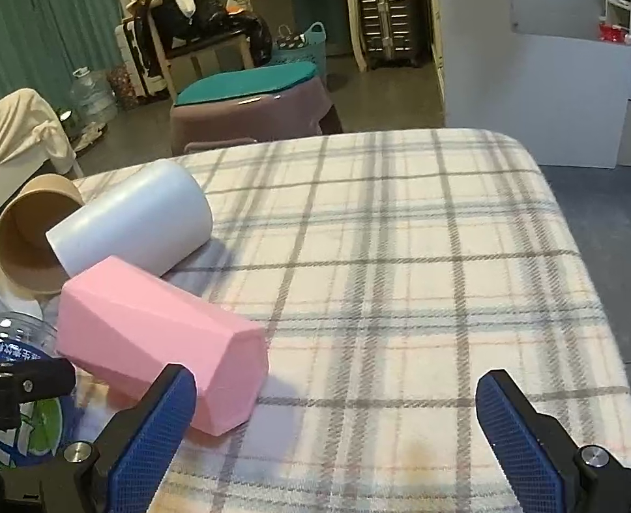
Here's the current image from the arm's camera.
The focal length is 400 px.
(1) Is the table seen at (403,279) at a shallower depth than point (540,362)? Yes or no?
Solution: No.
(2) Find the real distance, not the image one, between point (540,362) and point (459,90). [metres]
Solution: 1.071
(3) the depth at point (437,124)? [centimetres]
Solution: 147.4
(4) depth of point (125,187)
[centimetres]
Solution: 23.7
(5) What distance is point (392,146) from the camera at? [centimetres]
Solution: 33.5
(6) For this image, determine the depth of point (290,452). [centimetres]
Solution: 15.9
